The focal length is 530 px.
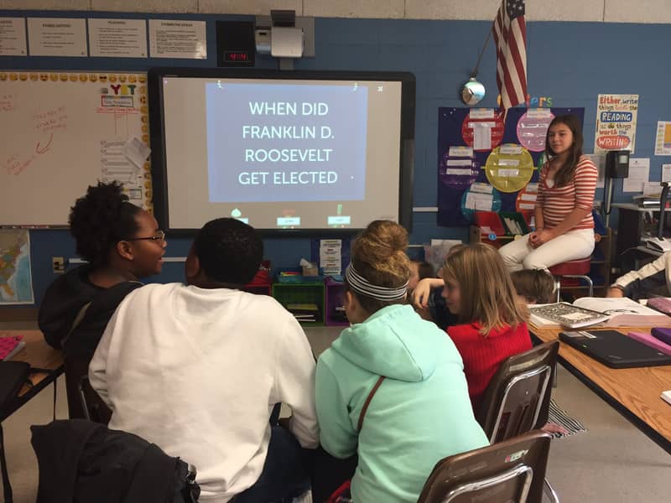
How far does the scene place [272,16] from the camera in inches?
153

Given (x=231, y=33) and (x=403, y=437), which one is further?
(x=231, y=33)

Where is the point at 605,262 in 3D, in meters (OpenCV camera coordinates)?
(2.17, 0.09, 4.26)

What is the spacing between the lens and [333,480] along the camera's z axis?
1.42 meters

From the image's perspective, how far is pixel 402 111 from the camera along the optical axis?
421 centimetres

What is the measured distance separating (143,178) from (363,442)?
3.49 meters

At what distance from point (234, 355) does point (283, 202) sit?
10.3ft

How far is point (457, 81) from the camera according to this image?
13.9 ft

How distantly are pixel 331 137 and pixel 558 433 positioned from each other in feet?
8.74

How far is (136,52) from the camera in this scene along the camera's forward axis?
401cm

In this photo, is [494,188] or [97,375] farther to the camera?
[494,188]

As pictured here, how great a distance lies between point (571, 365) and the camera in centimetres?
164

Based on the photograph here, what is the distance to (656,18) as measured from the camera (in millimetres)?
4320

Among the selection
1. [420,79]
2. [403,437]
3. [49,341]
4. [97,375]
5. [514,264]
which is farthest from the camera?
[420,79]

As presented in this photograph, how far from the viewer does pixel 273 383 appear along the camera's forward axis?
1249mm

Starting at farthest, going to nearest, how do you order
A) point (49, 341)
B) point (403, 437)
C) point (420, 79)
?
point (420, 79) > point (49, 341) > point (403, 437)

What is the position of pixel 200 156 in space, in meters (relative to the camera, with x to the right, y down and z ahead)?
(-1.05, -0.74, 4.13)

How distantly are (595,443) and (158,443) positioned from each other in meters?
2.16

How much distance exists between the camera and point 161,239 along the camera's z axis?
2062mm

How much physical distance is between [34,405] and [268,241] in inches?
80.3

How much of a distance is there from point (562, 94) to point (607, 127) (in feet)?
1.57

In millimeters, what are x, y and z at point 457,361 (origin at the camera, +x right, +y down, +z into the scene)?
(283, 256, 1234)
